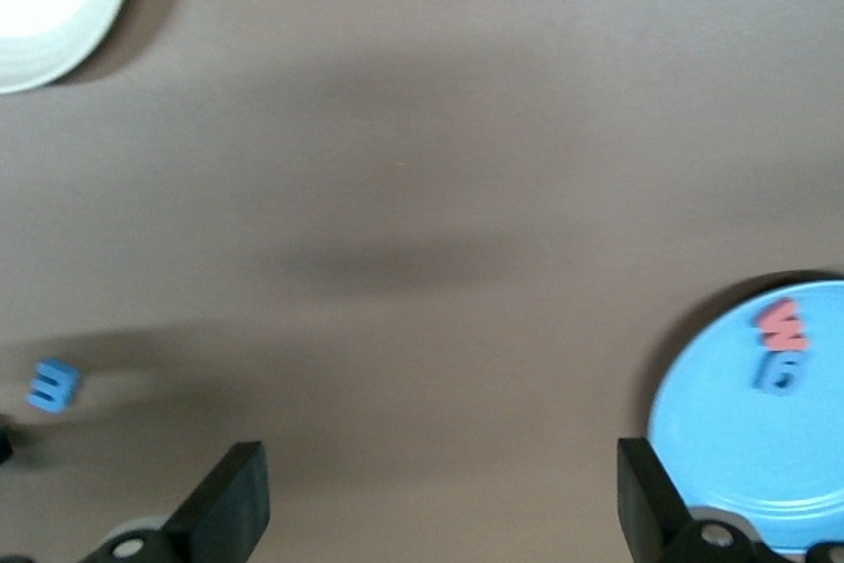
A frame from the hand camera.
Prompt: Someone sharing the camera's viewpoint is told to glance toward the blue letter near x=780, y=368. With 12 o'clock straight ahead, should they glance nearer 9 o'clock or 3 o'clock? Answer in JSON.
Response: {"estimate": "3 o'clock"}

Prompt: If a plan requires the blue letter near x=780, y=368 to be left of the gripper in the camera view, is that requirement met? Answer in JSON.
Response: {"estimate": "no"}

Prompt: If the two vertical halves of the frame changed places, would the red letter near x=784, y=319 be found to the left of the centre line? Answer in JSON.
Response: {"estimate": "yes"}

